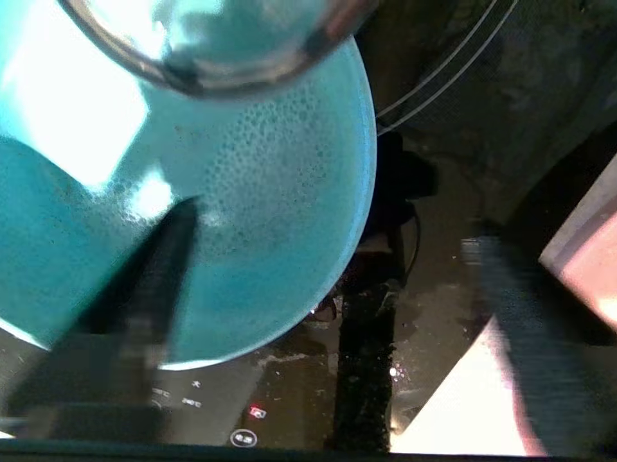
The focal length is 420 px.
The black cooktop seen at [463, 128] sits 5.8 in from the camera.
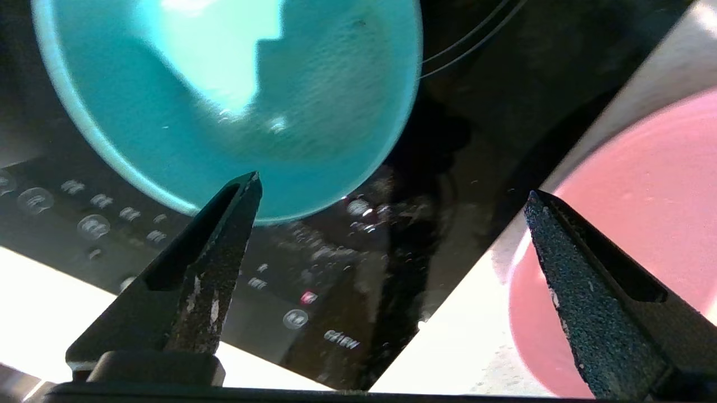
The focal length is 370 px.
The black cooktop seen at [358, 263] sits 8.0 in from the camera.
